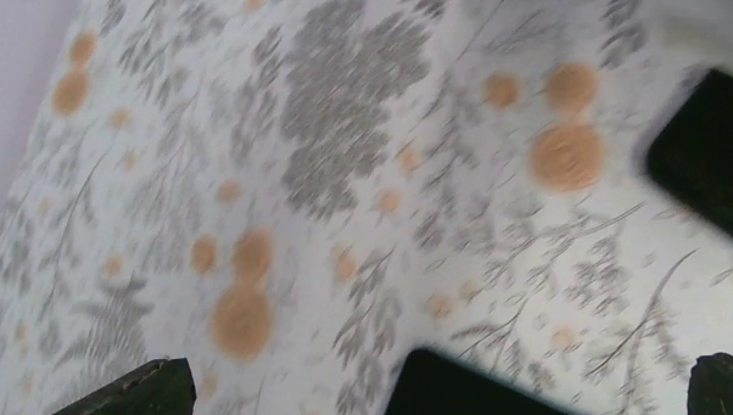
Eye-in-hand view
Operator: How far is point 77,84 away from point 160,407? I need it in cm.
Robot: Close to 44.6 cm.
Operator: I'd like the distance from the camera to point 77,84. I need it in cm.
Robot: Approximately 46.3 cm.
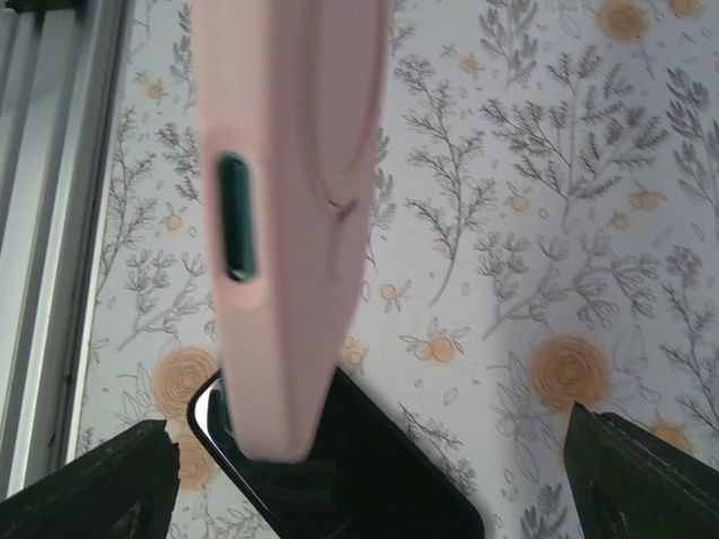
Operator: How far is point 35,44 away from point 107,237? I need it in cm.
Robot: Close to 16.0 cm.
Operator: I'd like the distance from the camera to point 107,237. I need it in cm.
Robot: Approximately 29.6 cm.
